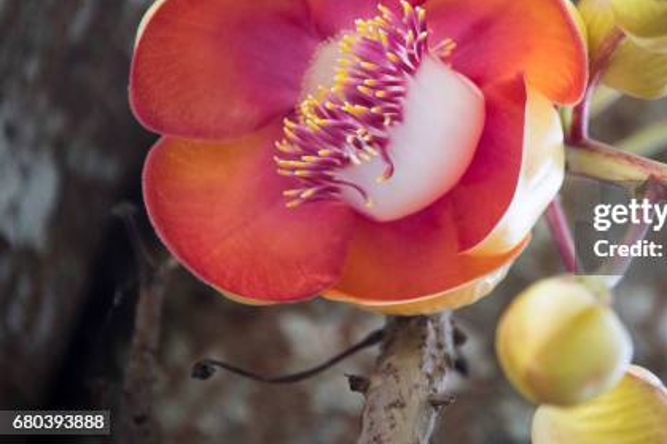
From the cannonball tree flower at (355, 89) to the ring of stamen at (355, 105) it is 0.3 centimetres.
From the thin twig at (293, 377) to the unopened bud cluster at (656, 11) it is 11.5 centimetres.
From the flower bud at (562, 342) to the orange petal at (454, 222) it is 6.6 centimetres.
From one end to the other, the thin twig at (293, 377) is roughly 3.9 centimetres.
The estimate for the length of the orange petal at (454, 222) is 5.3 centimetres.
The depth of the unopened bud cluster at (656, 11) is 27.1 centimetres.
